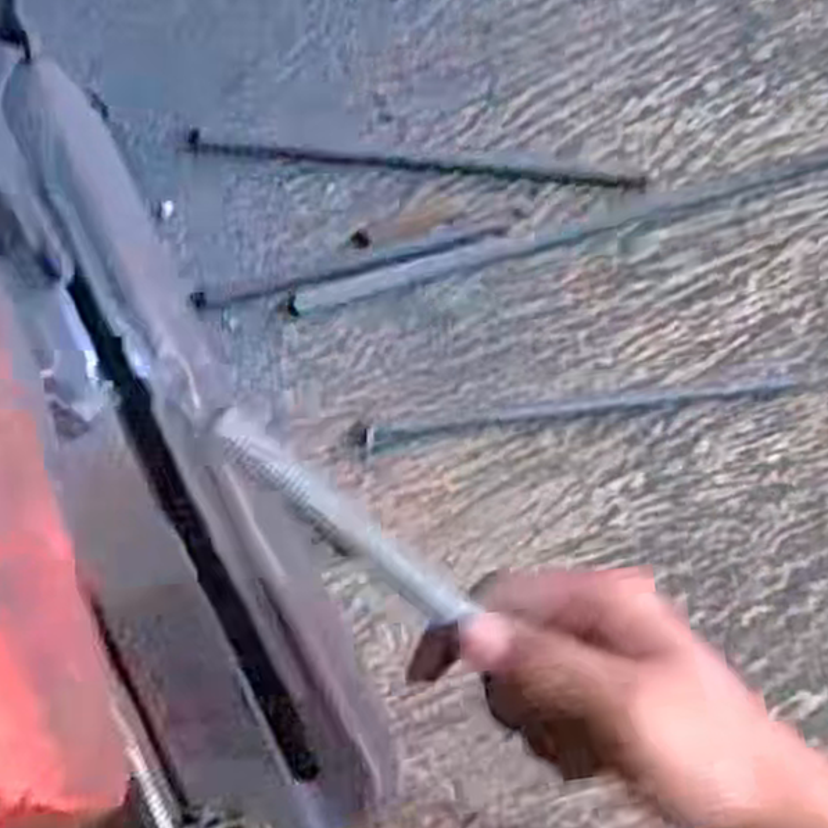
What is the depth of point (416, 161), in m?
0.61
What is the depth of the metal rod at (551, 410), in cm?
59.8
